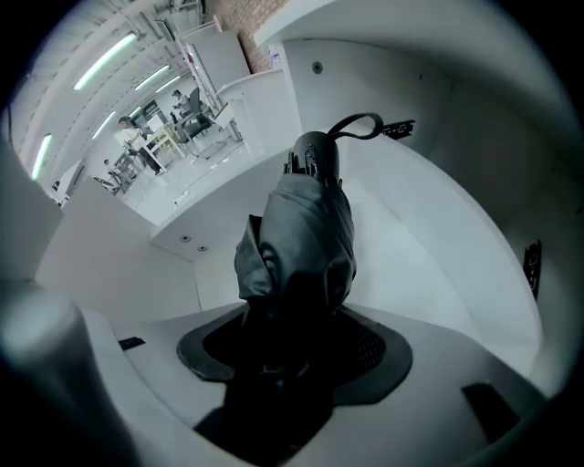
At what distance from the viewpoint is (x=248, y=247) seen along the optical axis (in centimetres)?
8.7

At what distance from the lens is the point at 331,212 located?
0.277 ft

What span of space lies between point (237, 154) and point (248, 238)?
6.674 ft

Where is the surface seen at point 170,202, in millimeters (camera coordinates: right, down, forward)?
(-1768, -473, 1590)

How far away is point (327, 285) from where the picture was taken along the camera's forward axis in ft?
0.256

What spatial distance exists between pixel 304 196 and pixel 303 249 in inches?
1.33

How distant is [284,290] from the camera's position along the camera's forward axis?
7.6cm

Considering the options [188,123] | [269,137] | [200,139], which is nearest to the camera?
[269,137]

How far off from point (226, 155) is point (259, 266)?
219.8 cm

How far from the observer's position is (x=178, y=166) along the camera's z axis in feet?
6.821

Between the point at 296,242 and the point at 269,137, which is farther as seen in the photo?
the point at 269,137

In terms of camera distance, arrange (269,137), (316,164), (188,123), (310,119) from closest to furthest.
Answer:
(316,164)
(310,119)
(269,137)
(188,123)

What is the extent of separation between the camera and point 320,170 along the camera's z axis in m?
0.097

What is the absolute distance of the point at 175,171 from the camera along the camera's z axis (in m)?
2.007

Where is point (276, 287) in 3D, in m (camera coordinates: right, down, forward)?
(-0.009, 0.031, 0.076)

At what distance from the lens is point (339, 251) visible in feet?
0.266

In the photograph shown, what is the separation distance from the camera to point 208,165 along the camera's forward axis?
172.2cm

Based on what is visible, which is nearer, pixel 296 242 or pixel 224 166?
pixel 296 242

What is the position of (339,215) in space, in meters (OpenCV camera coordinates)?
(0.032, -0.012, 0.088)

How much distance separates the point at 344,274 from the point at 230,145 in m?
2.490

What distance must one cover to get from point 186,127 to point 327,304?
7.975 feet

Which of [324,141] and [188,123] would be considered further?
[188,123]

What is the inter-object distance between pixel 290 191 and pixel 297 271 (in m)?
0.051
